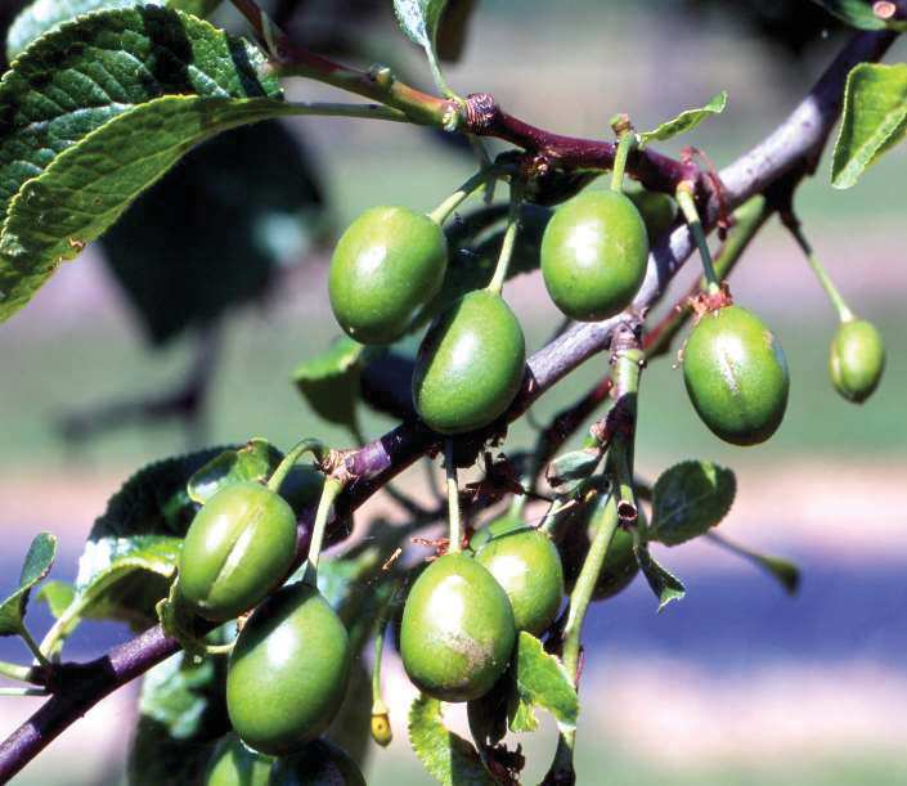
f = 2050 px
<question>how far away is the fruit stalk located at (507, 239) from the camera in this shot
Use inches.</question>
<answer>13.5</answer>
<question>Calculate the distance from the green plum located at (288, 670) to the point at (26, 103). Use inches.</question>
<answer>4.0</answer>
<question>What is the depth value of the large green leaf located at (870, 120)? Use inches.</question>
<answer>13.7</answer>
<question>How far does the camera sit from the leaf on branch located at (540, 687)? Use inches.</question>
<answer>12.6</answer>
